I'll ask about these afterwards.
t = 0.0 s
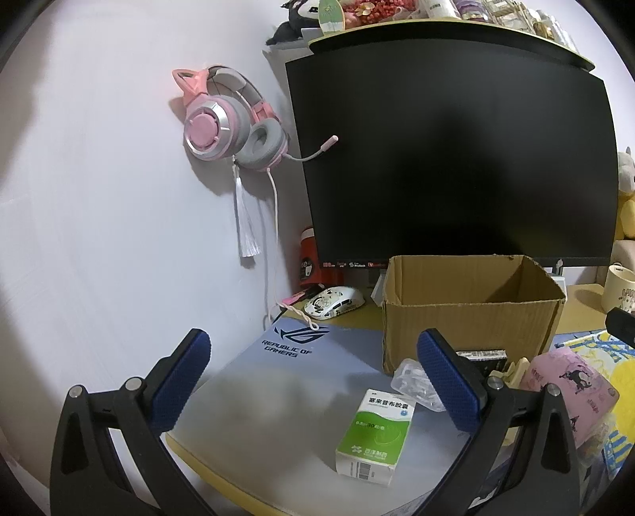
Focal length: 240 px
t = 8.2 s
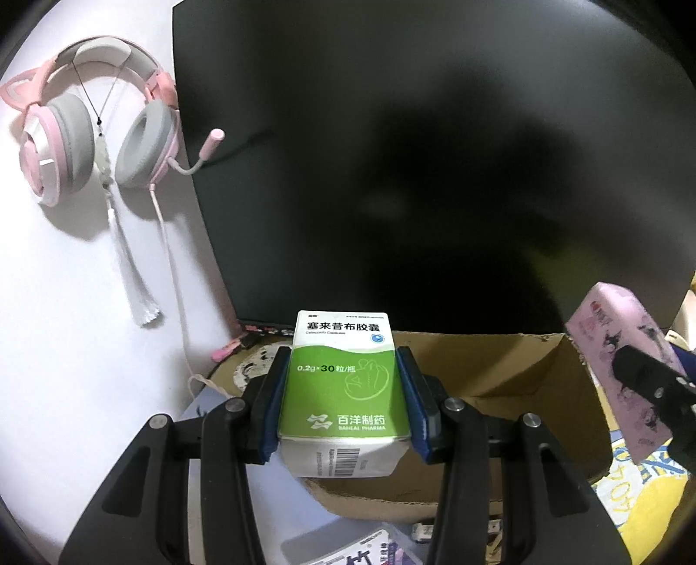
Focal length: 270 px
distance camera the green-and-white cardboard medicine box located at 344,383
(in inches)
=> 3.9
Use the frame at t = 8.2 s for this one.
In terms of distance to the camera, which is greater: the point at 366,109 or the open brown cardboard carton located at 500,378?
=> open brown cardboard carton located at 500,378
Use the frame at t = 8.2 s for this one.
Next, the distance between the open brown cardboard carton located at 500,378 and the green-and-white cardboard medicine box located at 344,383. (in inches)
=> 9.0
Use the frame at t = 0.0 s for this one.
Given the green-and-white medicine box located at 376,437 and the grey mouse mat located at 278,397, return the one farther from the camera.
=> grey mouse mat
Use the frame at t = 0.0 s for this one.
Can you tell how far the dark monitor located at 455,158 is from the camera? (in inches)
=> 11.1
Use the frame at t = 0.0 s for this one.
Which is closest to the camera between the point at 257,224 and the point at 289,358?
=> point at 289,358
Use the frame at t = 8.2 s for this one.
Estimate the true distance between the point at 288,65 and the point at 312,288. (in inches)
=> 7.3
